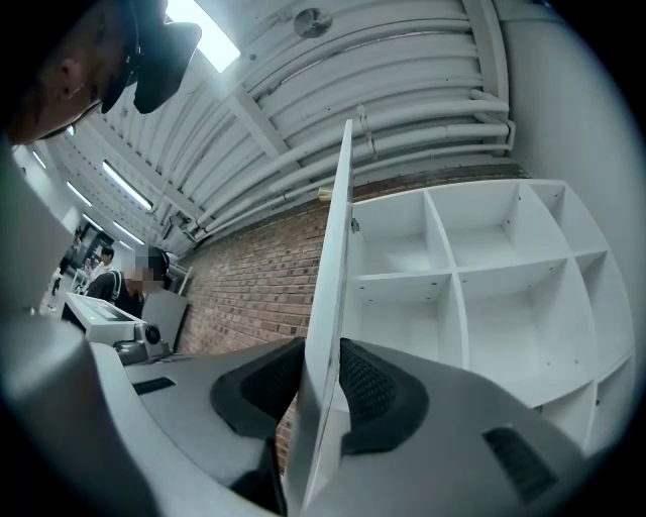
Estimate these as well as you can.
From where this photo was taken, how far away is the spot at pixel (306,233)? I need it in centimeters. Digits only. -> 113.1
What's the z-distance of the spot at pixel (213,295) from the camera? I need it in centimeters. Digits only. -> 135.4
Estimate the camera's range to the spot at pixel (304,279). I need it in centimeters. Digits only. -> 91.3
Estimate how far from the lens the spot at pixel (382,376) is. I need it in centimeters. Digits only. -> 6.2
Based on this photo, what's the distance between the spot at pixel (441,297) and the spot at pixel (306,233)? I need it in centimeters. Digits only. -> 94.2
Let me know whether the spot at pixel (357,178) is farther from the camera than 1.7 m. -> Nope
